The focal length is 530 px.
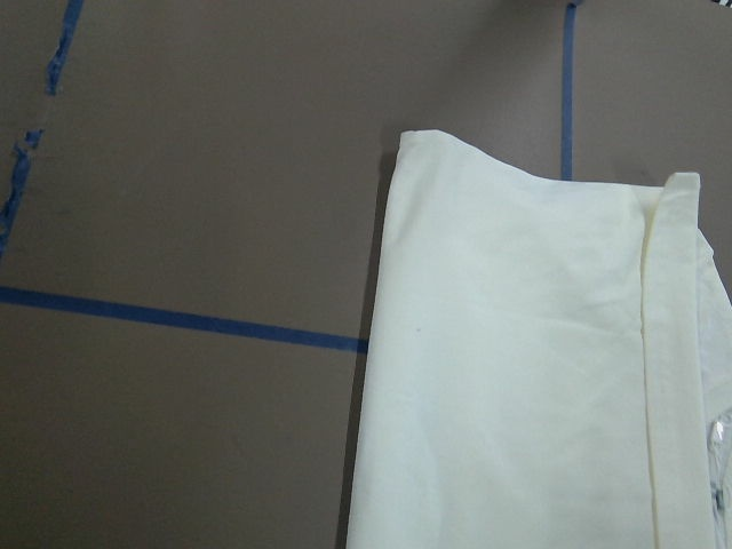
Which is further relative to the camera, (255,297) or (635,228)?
(635,228)

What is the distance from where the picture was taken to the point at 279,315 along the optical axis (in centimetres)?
36.3

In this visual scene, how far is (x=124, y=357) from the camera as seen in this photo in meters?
0.335

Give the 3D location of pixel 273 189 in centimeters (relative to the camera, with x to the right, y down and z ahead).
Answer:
(-6.7, -6.4, 38.5)

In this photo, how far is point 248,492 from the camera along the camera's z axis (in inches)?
13.04

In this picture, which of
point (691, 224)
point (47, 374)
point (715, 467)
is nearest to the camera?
point (47, 374)

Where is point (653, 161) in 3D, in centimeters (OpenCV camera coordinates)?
(25.3, -10.2, 46.9)

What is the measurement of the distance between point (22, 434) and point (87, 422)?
0.036 m

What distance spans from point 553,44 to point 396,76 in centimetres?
15.6

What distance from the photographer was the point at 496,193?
1.392ft

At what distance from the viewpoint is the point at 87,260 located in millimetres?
345

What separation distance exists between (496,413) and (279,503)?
0.159m

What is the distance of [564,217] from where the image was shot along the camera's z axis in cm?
43.2

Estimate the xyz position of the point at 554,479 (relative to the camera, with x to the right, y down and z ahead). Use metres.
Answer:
(0.130, 0.141, 0.369)

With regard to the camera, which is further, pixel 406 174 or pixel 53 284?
pixel 406 174

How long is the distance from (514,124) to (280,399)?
11.49 inches

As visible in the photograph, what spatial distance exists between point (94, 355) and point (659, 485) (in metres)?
0.399

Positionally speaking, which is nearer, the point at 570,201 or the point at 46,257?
the point at 46,257

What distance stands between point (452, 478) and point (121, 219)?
0.922 ft

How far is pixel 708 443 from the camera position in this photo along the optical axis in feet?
1.323

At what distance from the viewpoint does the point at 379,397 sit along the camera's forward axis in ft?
1.174

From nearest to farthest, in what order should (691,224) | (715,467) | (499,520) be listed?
(499,520)
(715,467)
(691,224)

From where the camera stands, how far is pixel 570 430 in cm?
38.2
